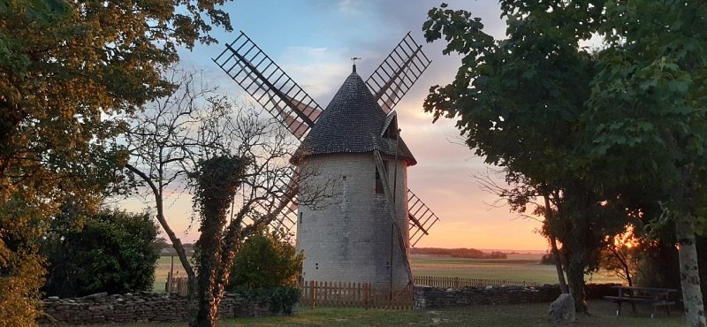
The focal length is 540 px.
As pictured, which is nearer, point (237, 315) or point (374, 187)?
point (237, 315)

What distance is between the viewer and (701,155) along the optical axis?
866cm

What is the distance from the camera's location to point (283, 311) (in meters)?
17.8

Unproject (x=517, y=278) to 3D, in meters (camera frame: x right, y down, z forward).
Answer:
(14.53, 10.22, 47.66)

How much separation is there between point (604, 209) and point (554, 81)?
406 inches

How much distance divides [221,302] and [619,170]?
11.8 meters

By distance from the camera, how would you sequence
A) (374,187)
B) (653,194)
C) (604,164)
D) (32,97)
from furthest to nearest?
(374,187)
(653,194)
(604,164)
(32,97)

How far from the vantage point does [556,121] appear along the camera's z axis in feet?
34.2

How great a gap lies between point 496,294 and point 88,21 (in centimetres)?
1876

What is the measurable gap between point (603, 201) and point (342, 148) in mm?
10425

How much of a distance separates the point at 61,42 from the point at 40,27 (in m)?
0.81

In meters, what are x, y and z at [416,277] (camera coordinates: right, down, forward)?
(3.62, 6.50, 30.77)

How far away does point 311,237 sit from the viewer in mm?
23922

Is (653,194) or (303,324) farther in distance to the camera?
(653,194)

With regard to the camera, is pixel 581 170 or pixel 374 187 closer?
pixel 581 170

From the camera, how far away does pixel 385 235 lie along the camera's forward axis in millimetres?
23359

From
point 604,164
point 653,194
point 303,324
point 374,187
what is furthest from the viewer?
point 374,187

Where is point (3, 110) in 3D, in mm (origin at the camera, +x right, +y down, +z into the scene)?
(-6506, -995, 10008)

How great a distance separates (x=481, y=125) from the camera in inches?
429

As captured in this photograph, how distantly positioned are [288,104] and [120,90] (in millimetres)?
17100

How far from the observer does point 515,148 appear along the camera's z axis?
41.2ft

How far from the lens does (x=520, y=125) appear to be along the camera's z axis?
37.9ft

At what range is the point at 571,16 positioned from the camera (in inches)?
458
